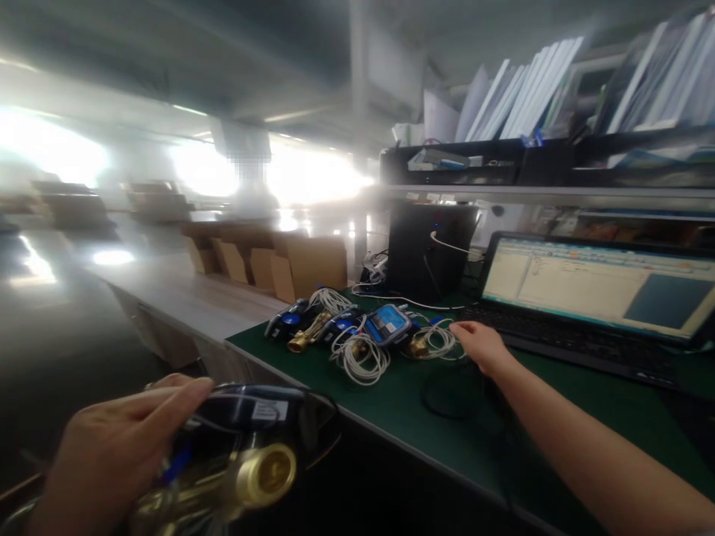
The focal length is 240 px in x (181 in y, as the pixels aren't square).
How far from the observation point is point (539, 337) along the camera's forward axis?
0.505 metres

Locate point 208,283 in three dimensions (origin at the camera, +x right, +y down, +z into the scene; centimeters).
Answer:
(-60.4, 8.9, 108.5)

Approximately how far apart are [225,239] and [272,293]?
333 mm

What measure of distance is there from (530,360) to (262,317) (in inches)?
27.19

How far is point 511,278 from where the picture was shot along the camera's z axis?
562mm

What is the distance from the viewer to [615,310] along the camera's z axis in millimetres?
448

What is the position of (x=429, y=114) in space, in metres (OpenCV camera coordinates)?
(0.181, -0.506, 0.571)

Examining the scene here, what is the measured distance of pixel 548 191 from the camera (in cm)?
46.4

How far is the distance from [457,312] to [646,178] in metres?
0.536

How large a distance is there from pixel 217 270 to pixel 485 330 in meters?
1.142

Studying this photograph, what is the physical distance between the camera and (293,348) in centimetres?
53.2

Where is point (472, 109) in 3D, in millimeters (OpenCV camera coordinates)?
(261, -475, 502)

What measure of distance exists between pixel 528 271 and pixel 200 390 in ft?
2.130

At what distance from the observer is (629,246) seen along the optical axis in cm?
41.6

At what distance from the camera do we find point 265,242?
892mm

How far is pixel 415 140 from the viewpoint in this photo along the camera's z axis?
613 millimetres

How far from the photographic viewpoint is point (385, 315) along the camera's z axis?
1.775ft
